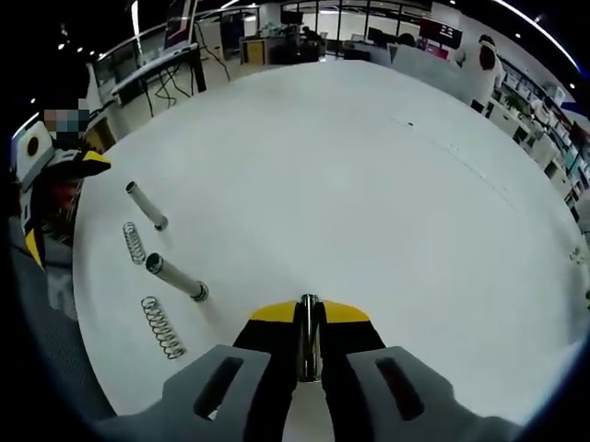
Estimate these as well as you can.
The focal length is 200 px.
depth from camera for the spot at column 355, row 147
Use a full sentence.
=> From where the picture was taken, the spot at column 355, row 147 is about 23.2 cm away.
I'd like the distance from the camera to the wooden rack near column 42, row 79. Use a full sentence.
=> I can't answer that: there isn't a wooden rack in the photo.
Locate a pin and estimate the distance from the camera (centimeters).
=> column 309, row 354, 9.5 cm
